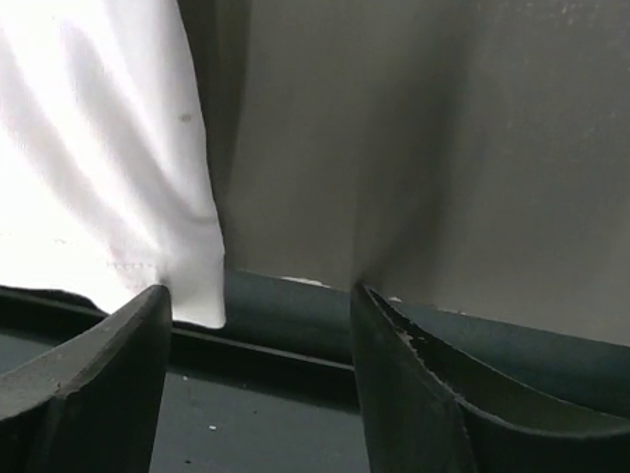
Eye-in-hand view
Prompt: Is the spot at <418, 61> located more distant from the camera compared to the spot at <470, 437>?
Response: Yes

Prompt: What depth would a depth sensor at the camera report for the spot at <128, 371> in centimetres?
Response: 10.0

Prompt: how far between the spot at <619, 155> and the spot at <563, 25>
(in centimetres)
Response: 3.2

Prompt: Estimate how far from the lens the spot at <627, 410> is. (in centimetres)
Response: 16.9

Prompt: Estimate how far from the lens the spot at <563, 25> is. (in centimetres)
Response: 11.4

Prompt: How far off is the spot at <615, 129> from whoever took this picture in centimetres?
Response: 12.2

